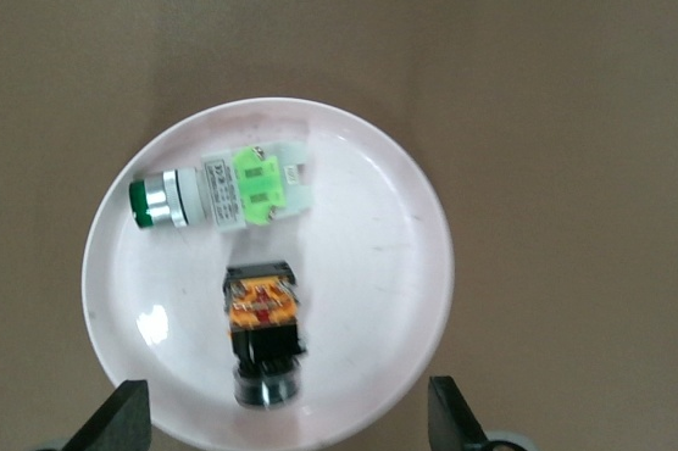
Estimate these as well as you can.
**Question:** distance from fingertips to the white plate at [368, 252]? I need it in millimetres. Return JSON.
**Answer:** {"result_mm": 107}

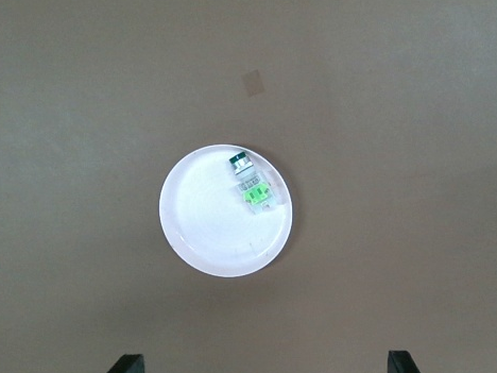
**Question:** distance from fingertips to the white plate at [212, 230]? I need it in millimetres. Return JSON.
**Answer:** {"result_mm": 432}

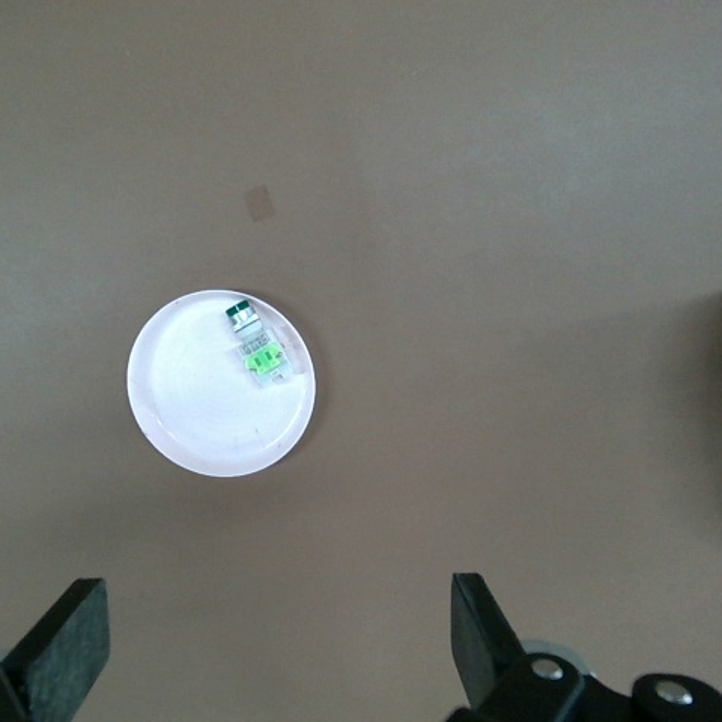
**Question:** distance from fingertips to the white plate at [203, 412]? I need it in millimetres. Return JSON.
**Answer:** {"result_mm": 434}

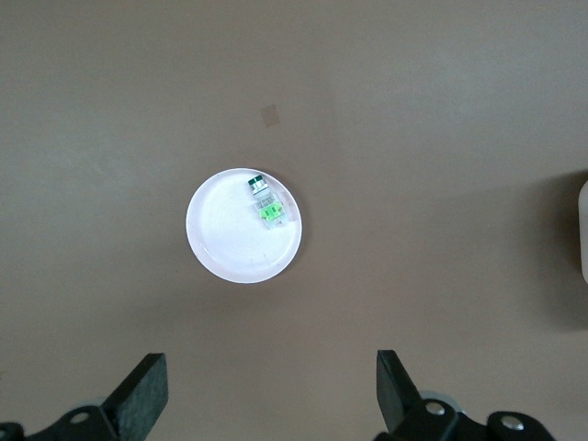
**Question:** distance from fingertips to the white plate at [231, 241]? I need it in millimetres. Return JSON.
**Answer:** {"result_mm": 428}

